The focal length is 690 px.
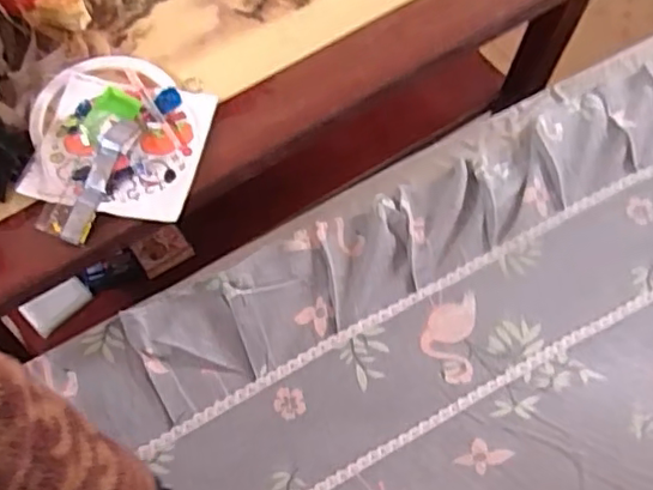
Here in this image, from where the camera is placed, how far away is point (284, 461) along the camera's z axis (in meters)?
0.813

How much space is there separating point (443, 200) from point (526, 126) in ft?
0.611

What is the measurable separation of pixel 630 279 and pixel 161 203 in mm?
626

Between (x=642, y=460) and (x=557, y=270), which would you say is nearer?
(x=642, y=460)

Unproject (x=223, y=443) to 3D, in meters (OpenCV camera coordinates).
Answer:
(-0.128, 0.246, 0.816)

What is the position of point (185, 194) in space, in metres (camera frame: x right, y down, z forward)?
(-0.167, -0.055, 0.806)

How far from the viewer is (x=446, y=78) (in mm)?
1282

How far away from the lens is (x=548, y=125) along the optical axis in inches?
42.37

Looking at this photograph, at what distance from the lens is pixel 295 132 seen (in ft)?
2.900

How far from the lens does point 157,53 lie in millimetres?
912

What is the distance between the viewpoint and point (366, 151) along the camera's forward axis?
4.002ft

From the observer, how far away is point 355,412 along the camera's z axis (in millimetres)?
852

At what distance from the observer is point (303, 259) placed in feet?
3.061

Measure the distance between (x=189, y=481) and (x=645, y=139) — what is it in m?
0.793

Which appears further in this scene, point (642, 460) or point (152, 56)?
point (152, 56)

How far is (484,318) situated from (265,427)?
0.323 meters

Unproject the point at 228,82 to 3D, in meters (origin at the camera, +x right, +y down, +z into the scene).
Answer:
(-0.128, -0.199, 0.901)

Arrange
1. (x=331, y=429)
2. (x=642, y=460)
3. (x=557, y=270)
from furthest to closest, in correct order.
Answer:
(x=557, y=270) → (x=331, y=429) → (x=642, y=460)

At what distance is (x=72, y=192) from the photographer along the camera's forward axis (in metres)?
0.781

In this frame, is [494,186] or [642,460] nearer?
[642,460]

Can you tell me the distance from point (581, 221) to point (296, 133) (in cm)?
41.9

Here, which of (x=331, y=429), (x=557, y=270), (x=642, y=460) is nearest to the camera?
(x=642, y=460)

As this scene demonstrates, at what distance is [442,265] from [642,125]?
368 millimetres
